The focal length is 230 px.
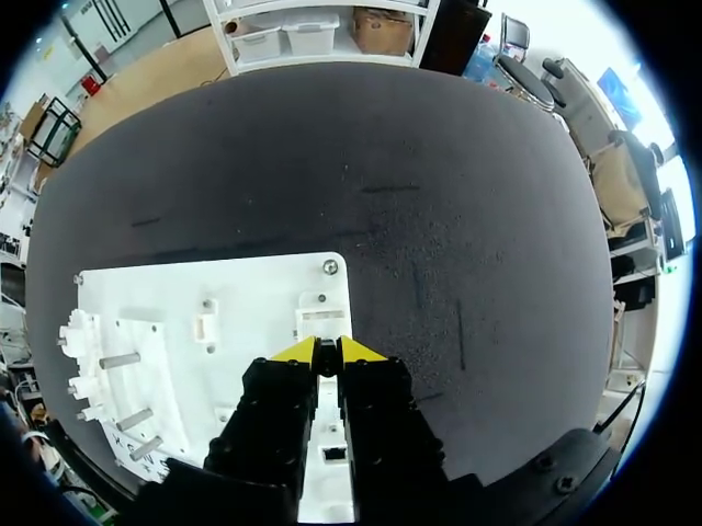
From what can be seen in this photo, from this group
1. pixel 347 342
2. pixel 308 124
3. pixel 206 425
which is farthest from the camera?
pixel 308 124

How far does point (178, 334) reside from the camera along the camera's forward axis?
132 mm

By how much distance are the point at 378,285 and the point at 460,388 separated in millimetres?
107

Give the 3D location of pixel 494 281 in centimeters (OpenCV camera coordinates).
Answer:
(12.6, 2.0, 15.6)

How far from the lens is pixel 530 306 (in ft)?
0.504

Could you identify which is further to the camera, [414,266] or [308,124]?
[308,124]

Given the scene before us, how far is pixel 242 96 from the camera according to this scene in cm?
18.3

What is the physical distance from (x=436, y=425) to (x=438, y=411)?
0.014 m

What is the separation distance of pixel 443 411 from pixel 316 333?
123 mm

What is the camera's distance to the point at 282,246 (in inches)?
6.11

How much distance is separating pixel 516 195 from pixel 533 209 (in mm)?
29

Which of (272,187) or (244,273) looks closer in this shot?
(244,273)

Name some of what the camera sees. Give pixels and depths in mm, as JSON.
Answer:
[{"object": "small white USB socket", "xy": [320, 322], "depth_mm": 119}, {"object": "USB connector", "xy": [326, 365], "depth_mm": 94}]

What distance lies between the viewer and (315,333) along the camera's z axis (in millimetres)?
118

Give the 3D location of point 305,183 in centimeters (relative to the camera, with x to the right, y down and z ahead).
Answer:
(-2.4, -5.4, 16.5)

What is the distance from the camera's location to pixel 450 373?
0.142 m

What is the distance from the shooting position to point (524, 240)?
6.50 inches

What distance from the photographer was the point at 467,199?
6.64 inches
